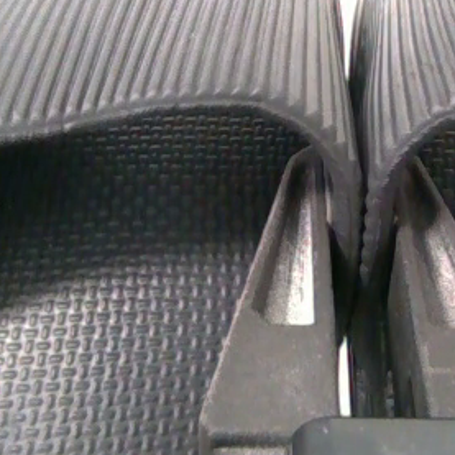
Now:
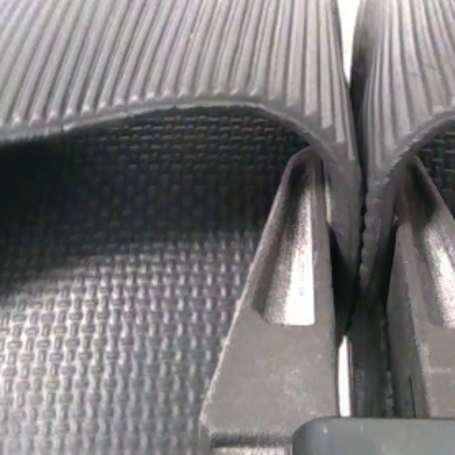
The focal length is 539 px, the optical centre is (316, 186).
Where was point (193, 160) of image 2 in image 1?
moved
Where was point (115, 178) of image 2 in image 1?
moved
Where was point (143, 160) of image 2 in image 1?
moved
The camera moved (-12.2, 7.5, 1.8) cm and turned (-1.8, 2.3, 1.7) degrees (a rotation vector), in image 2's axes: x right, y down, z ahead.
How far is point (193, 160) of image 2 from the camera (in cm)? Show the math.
In image 1: it moved, so can't triangulate
Depth ~ 11.6 cm
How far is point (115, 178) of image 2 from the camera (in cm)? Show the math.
In image 1: it moved, so can't triangulate
Depth ~ 11.5 cm
